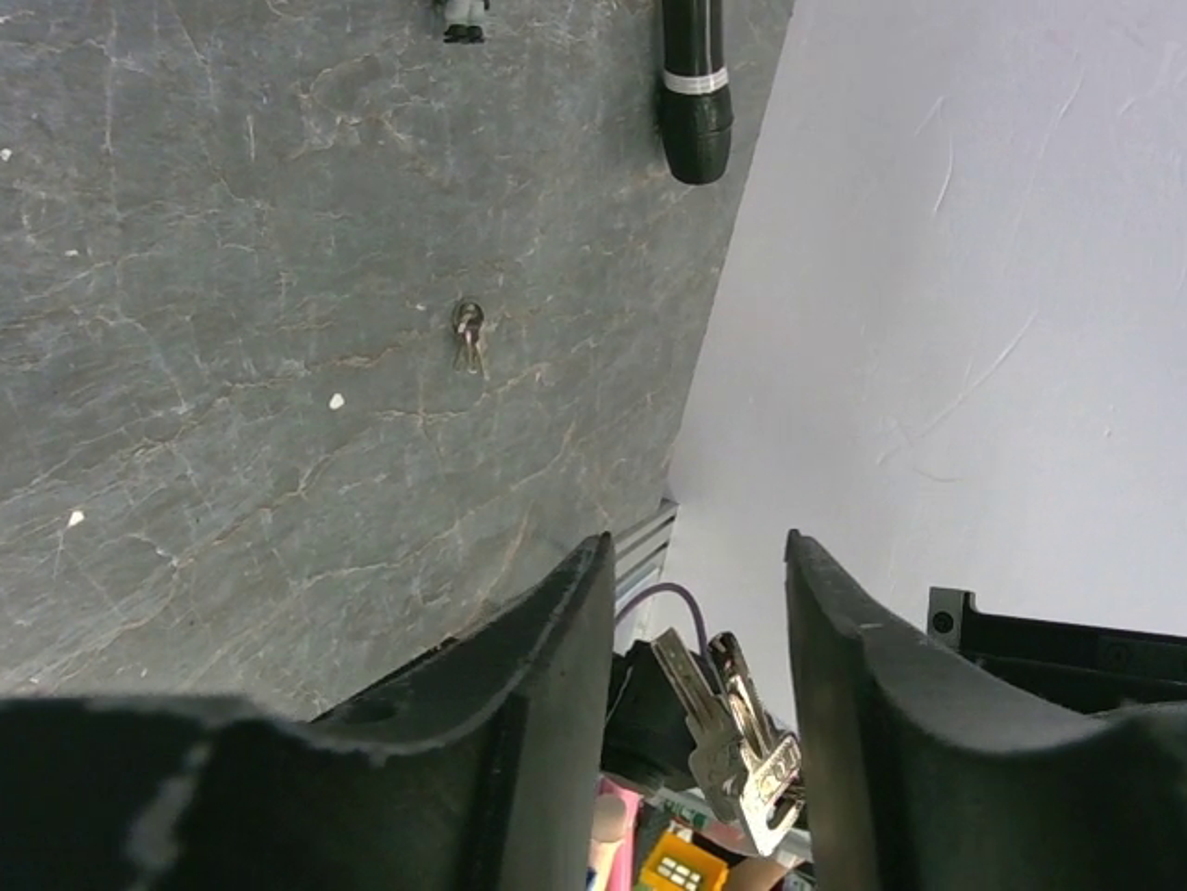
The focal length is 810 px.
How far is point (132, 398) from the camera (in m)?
0.23
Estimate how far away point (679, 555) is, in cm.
83.7
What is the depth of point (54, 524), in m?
0.21
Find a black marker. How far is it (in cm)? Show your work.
Position in the image: (694, 84)
Opposite edges: (661, 92), (729, 92)
Size in pixels = 729 - 661 = 68 px
True size ~ 4.0 cm
Distance from the camera = focal length * true size / size in pixels = 810 * 4.0 / 68 = 47.6 cm
